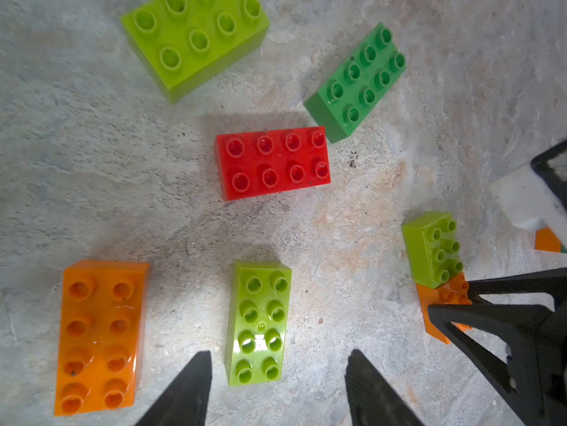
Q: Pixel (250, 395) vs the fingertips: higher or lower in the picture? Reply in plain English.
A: Pixel (250, 395) is lower in the picture.
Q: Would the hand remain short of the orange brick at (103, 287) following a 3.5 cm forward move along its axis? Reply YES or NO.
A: NO
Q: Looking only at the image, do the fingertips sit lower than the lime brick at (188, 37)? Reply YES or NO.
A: YES.
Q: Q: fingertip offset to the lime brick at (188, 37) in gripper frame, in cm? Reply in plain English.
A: The move that takes the tool tip to the lime brick at (188, 37), in its own frame, is 4.2 cm left, 11.0 cm up and 7.2 cm forward.
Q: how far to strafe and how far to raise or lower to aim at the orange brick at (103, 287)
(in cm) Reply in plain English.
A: To aim the arm at the orange brick at (103, 287), jog it 7.8 cm left and 1.7 cm up.
